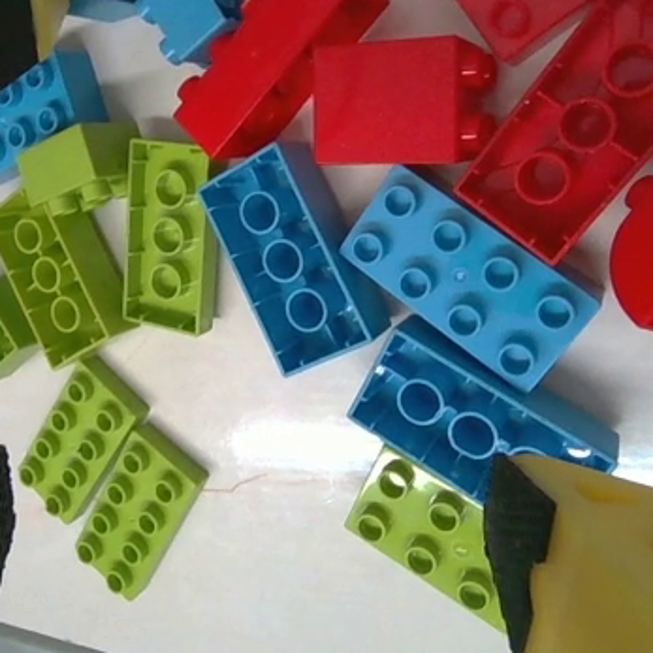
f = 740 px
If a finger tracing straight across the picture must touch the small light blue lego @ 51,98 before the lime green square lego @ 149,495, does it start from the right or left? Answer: left
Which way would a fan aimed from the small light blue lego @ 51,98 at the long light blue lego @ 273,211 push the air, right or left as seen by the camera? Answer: right
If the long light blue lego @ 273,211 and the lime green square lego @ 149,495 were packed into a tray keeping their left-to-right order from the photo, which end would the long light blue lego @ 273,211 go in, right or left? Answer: right
